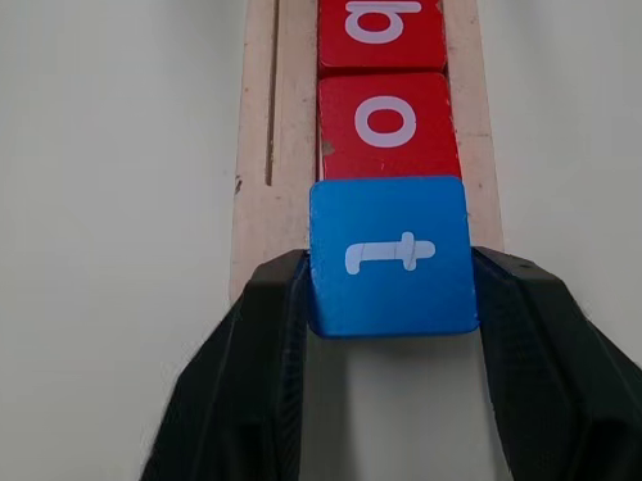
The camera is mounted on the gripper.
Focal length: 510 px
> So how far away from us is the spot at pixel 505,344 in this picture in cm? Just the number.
7.9
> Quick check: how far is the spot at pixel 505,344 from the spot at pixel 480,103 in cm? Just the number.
6.2
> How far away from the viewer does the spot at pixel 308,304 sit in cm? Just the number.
8.8
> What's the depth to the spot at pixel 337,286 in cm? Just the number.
9.0
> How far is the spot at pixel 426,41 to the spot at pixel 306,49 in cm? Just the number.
2.9
